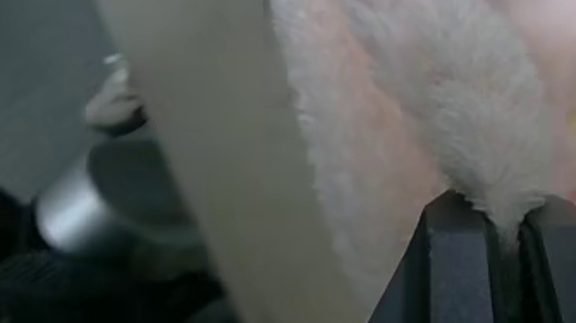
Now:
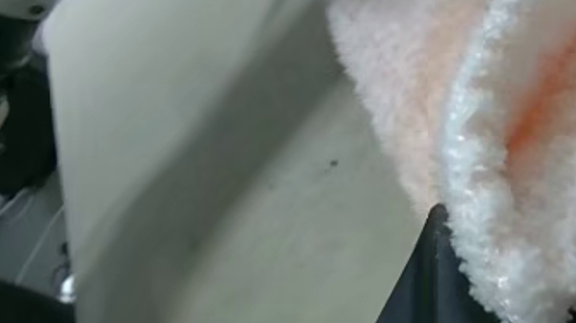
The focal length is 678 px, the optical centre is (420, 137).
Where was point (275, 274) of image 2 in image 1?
out of view
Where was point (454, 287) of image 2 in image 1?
on the gripper
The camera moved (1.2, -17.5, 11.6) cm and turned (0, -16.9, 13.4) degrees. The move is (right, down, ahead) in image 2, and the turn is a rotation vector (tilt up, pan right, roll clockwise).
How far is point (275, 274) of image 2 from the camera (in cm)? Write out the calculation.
In image 1: out of view, so can't triangulate
Depth by eye ≈ 21.0 cm
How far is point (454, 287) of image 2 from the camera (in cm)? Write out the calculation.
In image 1: it moves with the camera, so can't triangulate
Depth by eye ≈ 6.5 cm
